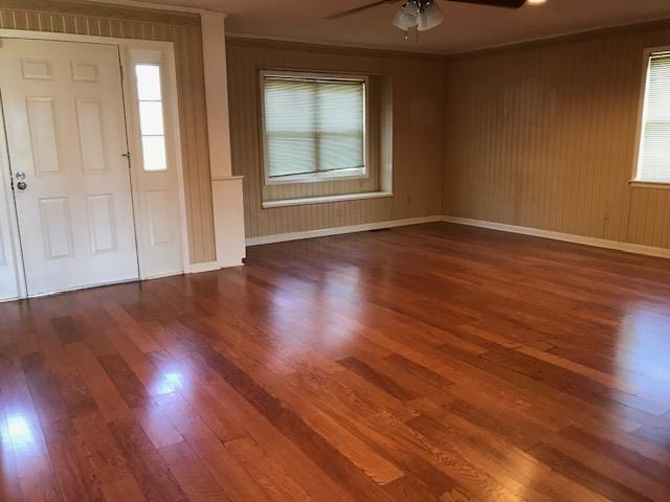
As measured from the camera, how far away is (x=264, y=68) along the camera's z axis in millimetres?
6504

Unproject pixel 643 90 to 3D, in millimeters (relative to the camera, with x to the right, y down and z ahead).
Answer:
(3362, -1752, 5859)

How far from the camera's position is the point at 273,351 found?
11.2 feet

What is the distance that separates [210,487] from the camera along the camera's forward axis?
6.91 feet

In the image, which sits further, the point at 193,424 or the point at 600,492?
the point at 193,424

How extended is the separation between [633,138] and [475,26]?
216 cm

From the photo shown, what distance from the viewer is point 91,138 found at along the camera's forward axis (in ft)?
15.6

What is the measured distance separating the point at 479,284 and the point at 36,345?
3.57 meters

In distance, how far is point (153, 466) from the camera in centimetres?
224

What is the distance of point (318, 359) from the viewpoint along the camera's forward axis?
3.30m

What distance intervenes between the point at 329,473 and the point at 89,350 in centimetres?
206

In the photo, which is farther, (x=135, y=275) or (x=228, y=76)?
(x=228, y=76)

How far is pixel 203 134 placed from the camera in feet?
17.3

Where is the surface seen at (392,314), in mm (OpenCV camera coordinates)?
(437, 485, 4113)

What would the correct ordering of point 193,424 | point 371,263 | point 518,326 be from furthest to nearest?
point 371,263, point 518,326, point 193,424

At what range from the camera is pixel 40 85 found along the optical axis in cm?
450

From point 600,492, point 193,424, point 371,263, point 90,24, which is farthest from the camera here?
point 371,263

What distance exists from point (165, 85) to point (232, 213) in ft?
4.56

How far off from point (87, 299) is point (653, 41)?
621 cm

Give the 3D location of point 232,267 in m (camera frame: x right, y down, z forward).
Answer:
(-1.07, 0.17, 5.64)

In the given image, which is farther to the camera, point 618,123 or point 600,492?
point 618,123

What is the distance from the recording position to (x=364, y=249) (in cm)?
648

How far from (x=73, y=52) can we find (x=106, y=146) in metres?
0.81
